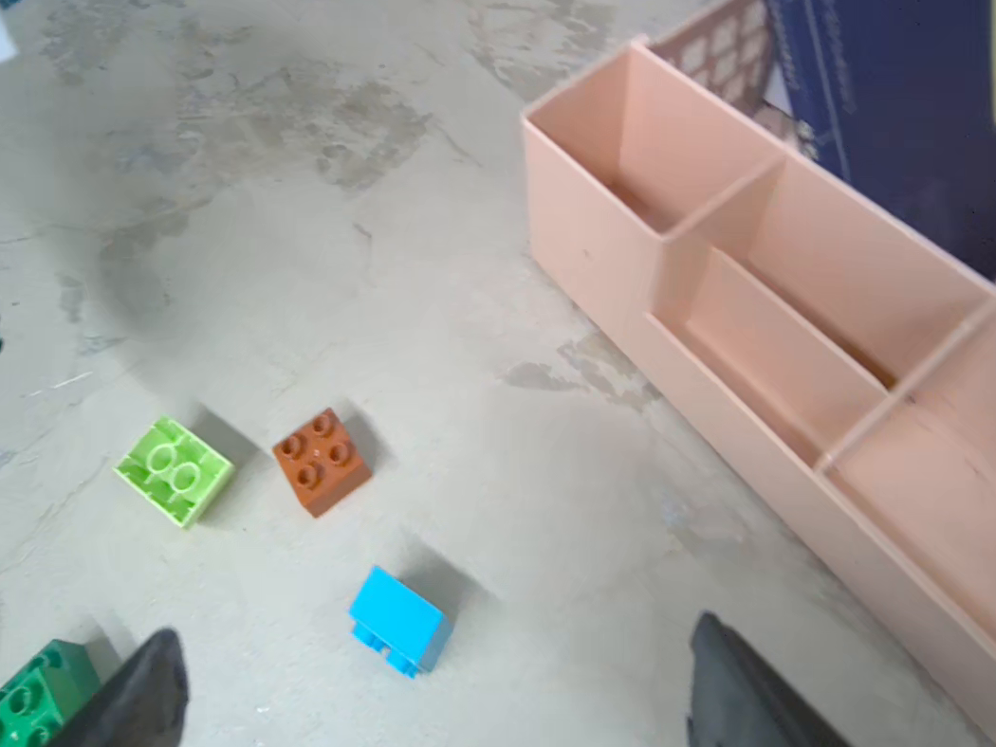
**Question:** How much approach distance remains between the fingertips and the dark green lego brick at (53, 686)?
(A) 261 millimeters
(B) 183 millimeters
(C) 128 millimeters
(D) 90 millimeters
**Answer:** D

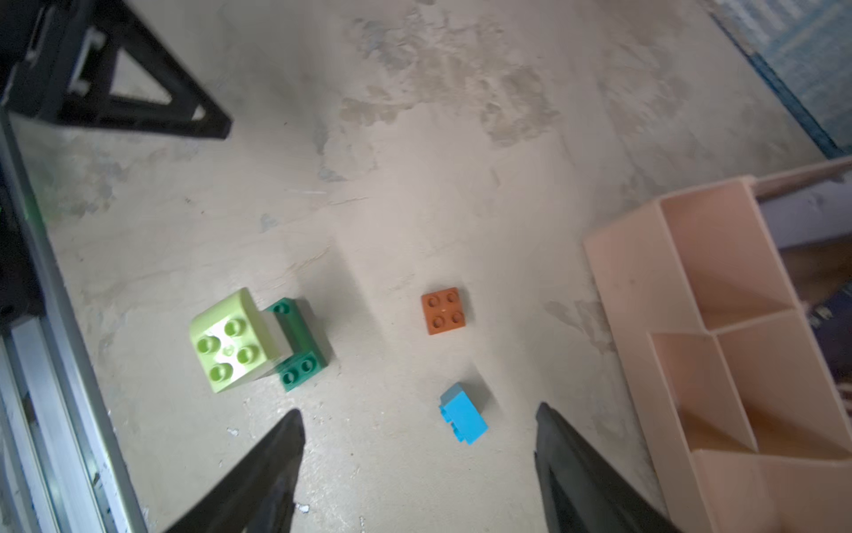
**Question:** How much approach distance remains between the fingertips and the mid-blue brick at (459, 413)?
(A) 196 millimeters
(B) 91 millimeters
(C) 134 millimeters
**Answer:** B

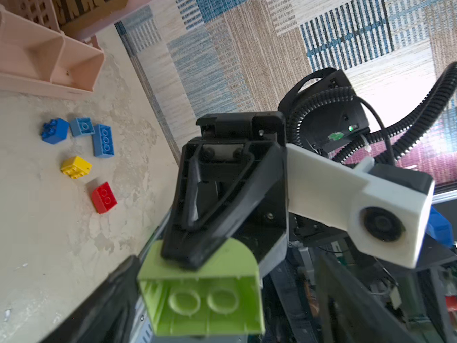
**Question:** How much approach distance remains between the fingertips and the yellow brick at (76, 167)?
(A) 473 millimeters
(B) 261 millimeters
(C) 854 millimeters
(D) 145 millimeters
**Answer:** B

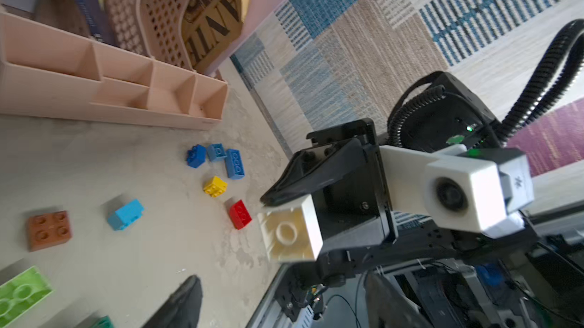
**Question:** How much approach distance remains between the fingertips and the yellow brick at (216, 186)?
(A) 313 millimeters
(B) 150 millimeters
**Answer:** A

